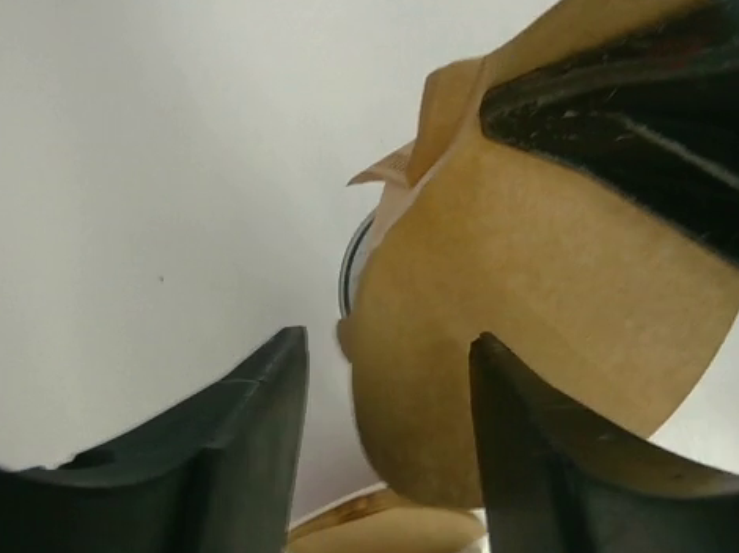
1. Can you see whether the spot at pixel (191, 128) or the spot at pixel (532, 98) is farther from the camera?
the spot at pixel (191, 128)
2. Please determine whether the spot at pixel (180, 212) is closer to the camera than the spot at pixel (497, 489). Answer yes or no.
no
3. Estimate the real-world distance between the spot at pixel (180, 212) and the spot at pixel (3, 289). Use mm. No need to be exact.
158 millimeters
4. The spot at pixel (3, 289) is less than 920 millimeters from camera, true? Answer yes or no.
yes
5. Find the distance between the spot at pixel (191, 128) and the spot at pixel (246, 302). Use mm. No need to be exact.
159 millimeters
